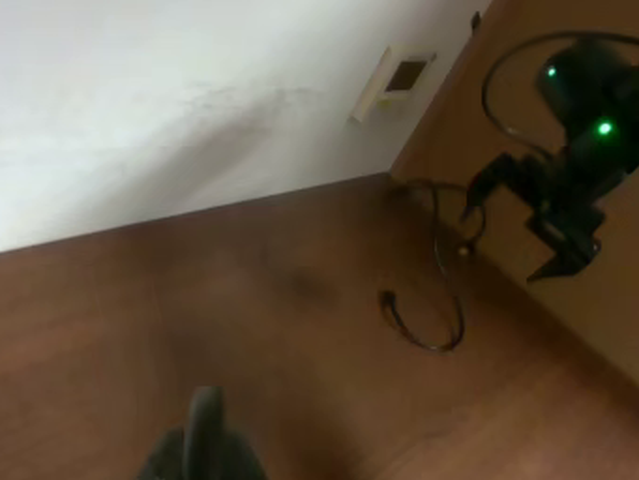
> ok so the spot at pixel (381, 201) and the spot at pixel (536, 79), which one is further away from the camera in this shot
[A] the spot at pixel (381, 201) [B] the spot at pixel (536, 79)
[A] the spot at pixel (381, 201)
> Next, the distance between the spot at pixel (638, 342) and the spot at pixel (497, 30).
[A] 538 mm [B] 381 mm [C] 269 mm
[A] 538 mm
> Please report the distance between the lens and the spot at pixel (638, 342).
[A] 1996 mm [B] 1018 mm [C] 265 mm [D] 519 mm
[B] 1018 mm
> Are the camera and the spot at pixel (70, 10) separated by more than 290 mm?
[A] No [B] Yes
[B] Yes
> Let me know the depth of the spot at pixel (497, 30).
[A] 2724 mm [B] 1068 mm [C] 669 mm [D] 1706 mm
[B] 1068 mm
